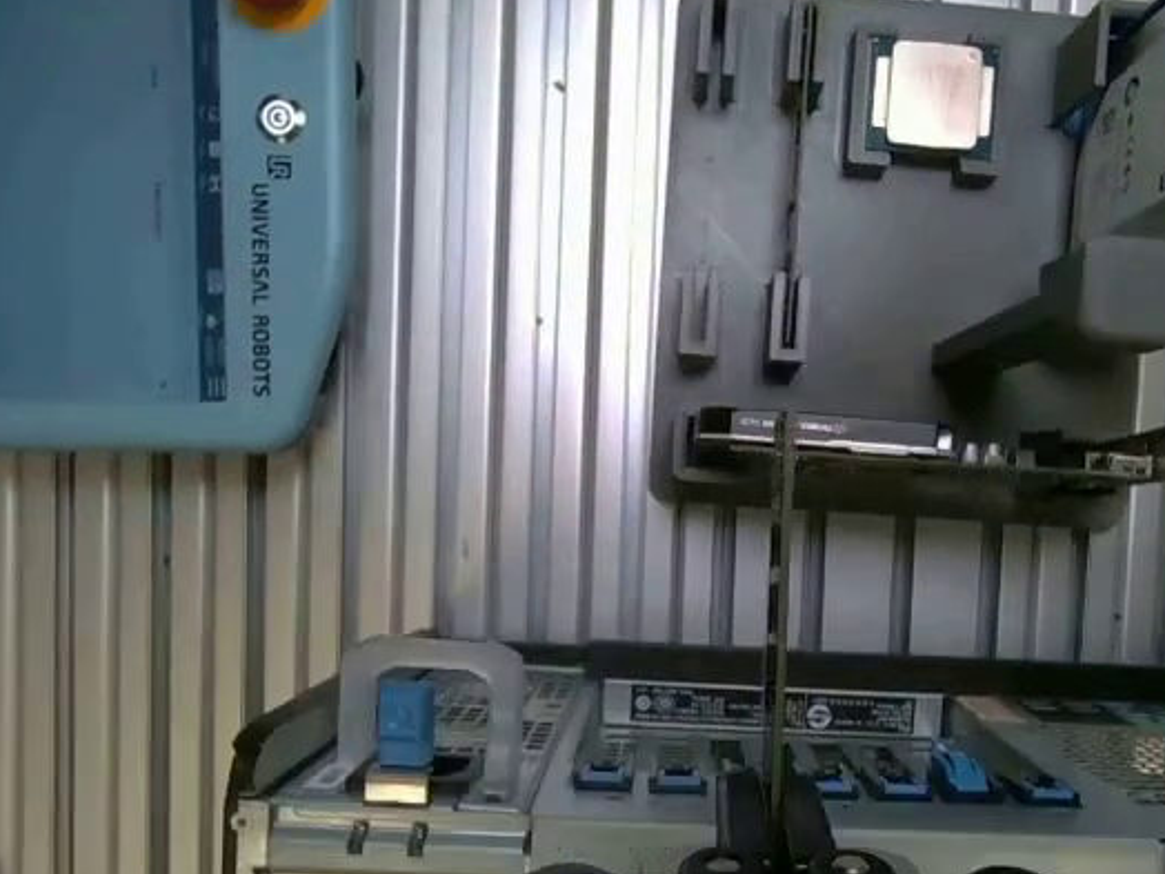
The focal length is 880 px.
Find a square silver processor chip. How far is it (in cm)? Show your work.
Pixel: (930, 83)
Endpoints: (873, 91), (991, 101)
Size in the image = sqrt((991 - 873)**2 + (101 - 91)**2) = 118 px
Actual size ~ 4.8 cm
Distance from the camera = focal length * actual size / size in the image = 880 * 4.8 / 118 = 35.8 cm
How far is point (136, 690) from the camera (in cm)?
36.7
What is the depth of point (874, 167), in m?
0.355
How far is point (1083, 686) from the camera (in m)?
0.370
